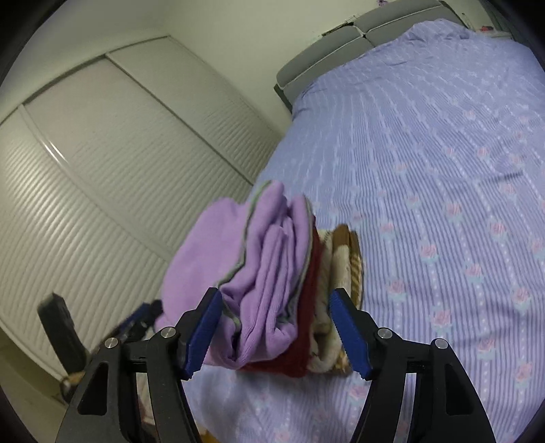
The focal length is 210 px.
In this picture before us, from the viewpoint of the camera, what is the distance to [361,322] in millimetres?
82

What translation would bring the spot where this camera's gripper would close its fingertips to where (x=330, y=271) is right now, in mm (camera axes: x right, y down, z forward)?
(71, 12, 136)

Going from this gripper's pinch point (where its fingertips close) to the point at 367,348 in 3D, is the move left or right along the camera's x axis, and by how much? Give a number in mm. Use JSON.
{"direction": "right", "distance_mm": 35}

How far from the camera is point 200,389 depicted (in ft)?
1.060

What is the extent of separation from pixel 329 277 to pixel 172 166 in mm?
1292

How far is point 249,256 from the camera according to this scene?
0.500ft

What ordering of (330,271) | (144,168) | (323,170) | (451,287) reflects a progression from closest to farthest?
(451,287) → (330,271) → (323,170) → (144,168)

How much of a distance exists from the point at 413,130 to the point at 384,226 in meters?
0.252

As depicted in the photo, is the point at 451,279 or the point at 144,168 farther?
the point at 144,168

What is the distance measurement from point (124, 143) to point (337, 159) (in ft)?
4.103

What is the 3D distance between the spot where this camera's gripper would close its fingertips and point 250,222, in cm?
6.7

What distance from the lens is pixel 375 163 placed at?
1.202 feet

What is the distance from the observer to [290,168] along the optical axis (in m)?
0.685

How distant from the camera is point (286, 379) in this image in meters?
0.243

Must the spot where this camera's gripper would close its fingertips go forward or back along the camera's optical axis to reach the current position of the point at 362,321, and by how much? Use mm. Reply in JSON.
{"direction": "back", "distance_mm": 46}

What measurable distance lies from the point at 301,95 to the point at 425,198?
1.488 meters

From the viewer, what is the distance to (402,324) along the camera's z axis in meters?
0.176

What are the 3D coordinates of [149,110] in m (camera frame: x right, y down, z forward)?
(-0.903, -0.889, 1.118)

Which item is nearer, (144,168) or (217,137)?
(144,168)

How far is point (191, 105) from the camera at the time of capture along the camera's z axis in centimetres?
138.8

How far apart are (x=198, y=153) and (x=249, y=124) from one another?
75.4cm

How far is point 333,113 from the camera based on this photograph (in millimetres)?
752

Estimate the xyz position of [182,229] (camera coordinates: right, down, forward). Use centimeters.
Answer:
(-54.6, -3.0, 115.3)

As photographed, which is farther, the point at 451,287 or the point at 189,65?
the point at 189,65

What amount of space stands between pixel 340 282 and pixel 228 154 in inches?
61.03

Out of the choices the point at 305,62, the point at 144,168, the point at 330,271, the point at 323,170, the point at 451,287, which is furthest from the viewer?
the point at 305,62

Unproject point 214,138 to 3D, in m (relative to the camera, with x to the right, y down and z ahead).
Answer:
(-0.479, -0.763, 1.493)
